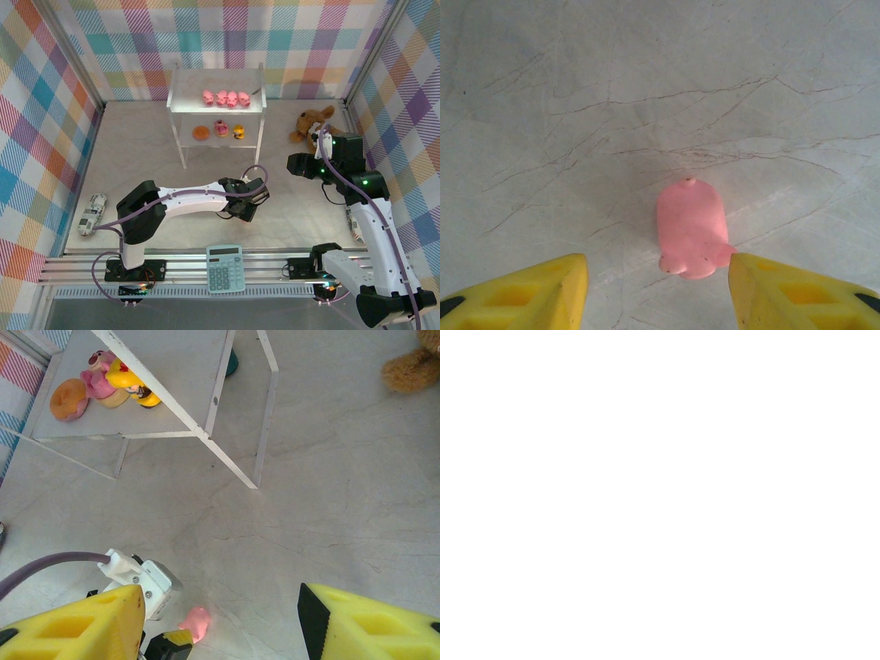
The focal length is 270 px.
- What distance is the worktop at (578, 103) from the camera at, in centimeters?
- 12.3 centimetres
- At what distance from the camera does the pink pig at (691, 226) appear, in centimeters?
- 11.6 centimetres
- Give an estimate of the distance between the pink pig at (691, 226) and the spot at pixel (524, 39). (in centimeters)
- 11.0 centimetres
